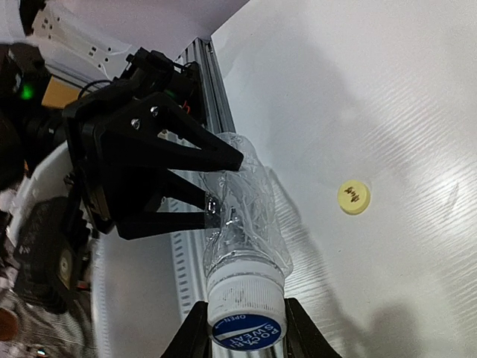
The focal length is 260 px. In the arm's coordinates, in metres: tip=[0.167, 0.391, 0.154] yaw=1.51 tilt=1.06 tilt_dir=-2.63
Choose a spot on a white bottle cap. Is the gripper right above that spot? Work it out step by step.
White bottle cap: pixel (247, 315)
Going straight down, the gripper lands at: (358, 280)
Gap right in the image ≈ 0.017 m (as if seen from straight overhead; perspective puts the point's pixel left of the landing spot)
Gap up in the image ≈ 0.000 m
Image right, in the arm's axes = (cos(yaw), sin(yaw)) = (cos(1.51), sin(1.51)) = (0.061, 0.998)
Image up, in the arm's axes = (-sin(yaw), cos(yaw)) = (-0.998, 0.061)
Move = gap right × image right + gap up × image up = 0.017 × (0.061, 0.998) + 0.000 × (-0.998, 0.061) = (0.001, 0.017) m
Target = tip + move = (0.167, 0.391) + (0.001, 0.017) = (0.168, 0.408) m
Distance to move = √(0.001² + 0.017²) = 0.017 m
Lined up (within 0.02 m)? 0.017 < 0.02, so yes
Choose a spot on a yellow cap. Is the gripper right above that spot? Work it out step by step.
Yellow cap: pixel (353, 194)
Going straight down, the gripper lands at: (358, 280)
Gap right in the image ≈ 0.005 m
Gap up in the image ≈ 0.079 m
Image right, in the arm's axes = (cos(yaw), sin(yaw)) = (cos(1.51), sin(1.51)) = (0.061, 0.998)
Image up, in the arm's axes = (-sin(yaw), cos(yaw)) = (-0.998, 0.061)
Move = gap right × image right + gap up × image up = 0.005 × (0.061, 0.998) + 0.079 × (-0.998, 0.061) = (-0.079, 0.010) m
Target = tip + move = (0.167, 0.391) + (-0.079, 0.010) = (0.088, 0.401) m
Distance to move = √((-0.079)² + 0.010²) = 0.080 m
Lined up (within 0.02 m)? 0.080 ≥ 0.02, so no
